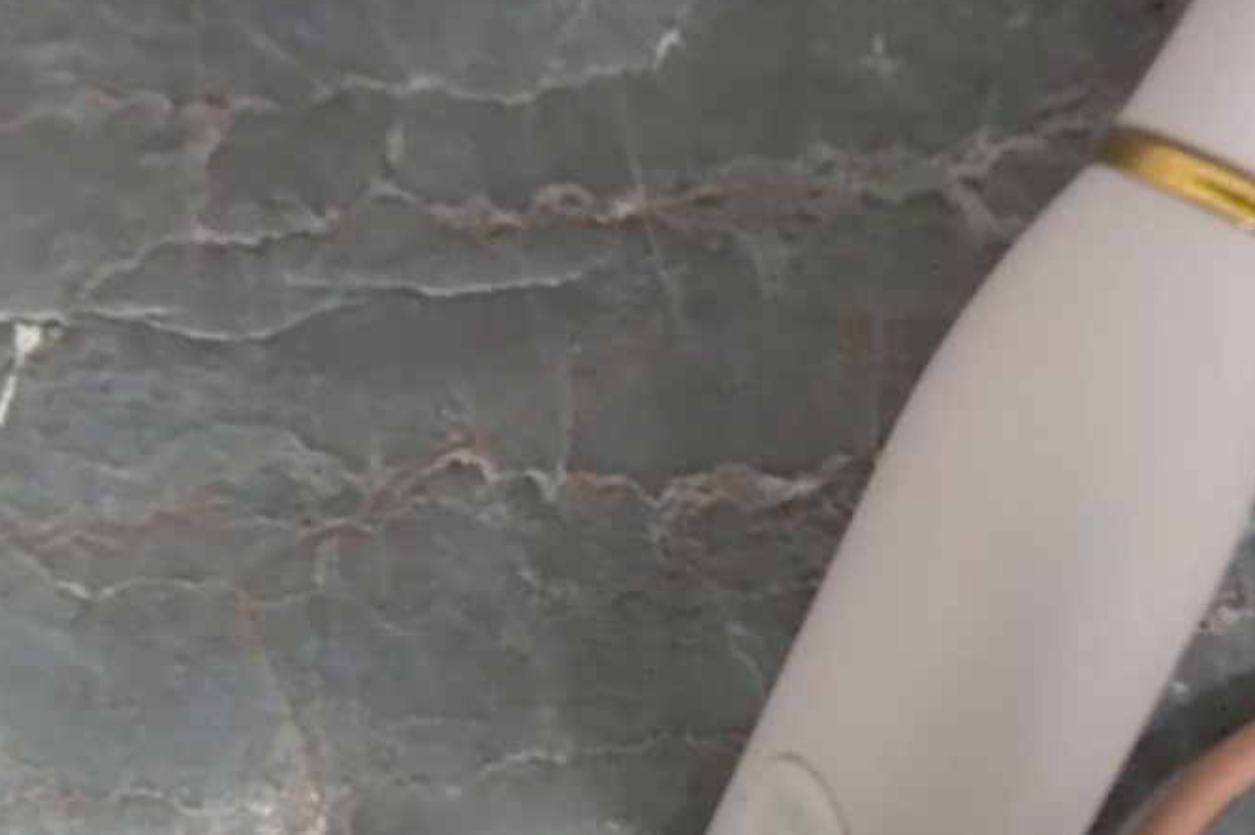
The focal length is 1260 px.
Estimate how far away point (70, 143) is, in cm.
9.6
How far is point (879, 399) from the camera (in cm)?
9.8
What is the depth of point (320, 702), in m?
0.107
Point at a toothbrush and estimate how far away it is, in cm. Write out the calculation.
Pixel: (1062, 493)
Endpoints: (874, 478), (1186, 640)
Size in pixels = √((1186 - 874)² + (640 - 478)²) = 352 px
Real size ≈ 2.3 cm
Depth = focal length × real size / size in pixels = 1260 × 2.3 / 352 = 8.2 cm
